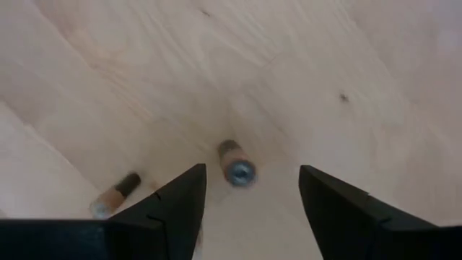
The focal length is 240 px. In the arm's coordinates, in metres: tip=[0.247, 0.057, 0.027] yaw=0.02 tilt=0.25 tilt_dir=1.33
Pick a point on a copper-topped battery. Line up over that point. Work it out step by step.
Copper-topped battery: at (241, 162)
Where the gripper would land: (248, 159)
Error right in the picture ≈ -0.005 m
Error up in the picture ≈ -0.001 m
Picture right, in the arm's axes = (cos(yaw), sin(yaw)) = (cos(0.02), sin(0.02)) = (1.000, 0.020)
Picture up, in the arm's axes = (-sin(yaw), cos(yaw)) = (-0.020, 1.000)
Move = error right × picture right + error up × picture up = -0.005 × (1.000, 0.020) + (-0.001) × (-0.020, 1.000) = (-0.005, -0.001) m
New position = tip + move = (0.247, 0.057) + (-0.005, -0.001) = (0.242, 0.056) m
Distance to move = √((-0.005)² + (-0.001)²) = 0.005 m
Lined up before the move (within 0.02 m)? 0.005 < 0.02, so yes
